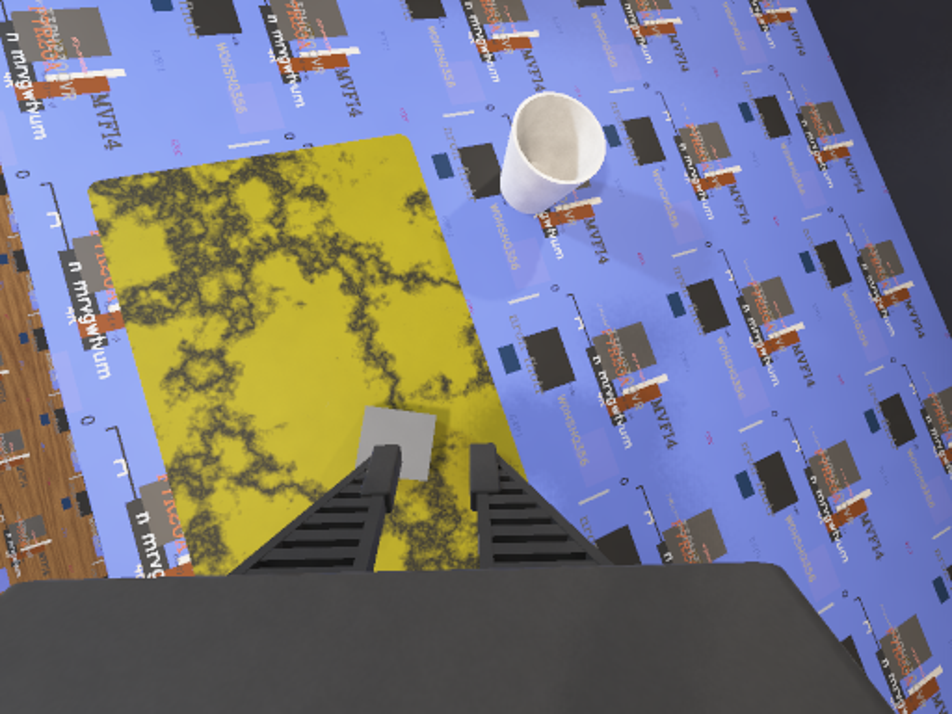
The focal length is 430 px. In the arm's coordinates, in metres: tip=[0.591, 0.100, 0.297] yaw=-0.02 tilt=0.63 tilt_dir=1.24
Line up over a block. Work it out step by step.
Block: pixel (398, 432)
Going straight down, the gripper lands at: (396, 437)
Offset right in the image ≈ 0.002 m
Offset up in the image ≈ 0.004 m
Image right, in the arm's axes = (cos(yaw), sin(yaw)) = (cos(-0.02), sin(-0.02)) = (1.000, -0.020)
Image up, in the arm's axes = (-sin(yaw), cos(yaw)) = (0.020, 1.000)
Move = offset right × image right + offset up × image up = 0.002 × (1.000, -0.020) + 0.004 × (0.020, 1.000) = (0.002, 0.004) m
Goal = tip + move = (0.591, 0.100) + (0.002, 0.004) = (0.593, 0.104) m
Distance to move = √(0.002² + 0.004²) = 0.004 m
Lined up to begin with (within 0.02 m)? 0.004 < 0.02, so yes
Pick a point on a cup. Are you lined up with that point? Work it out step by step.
Cup: pixel (551, 149)
Going straight down, the gripper lands at: (396, 437)
Offset right in the image ≈ 0.153 m
Offset up in the image ≈ 0.284 m
Image right, in the arm's axes = (cos(yaw), sin(yaw)) = (cos(-0.02), sin(-0.02)) = (1.000, -0.020)
Image up, in the arm's axes = (-sin(yaw), cos(yaw)) = (0.020, 1.000)
Move = offset right × image right + offset up × image up = 0.153 × (1.000, -0.020) + 0.284 × (0.020, 1.000) = (0.159, 0.281) m
Goal = tip + move = (0.591, 0.100) + (0.159, 0.281) = (0.750, 0.381) m
Distance to move = √(0.159² + 0.281²) = 0.323 m
Lined up (within 0.02 m)? 0.323 ≥ 0.02, so no
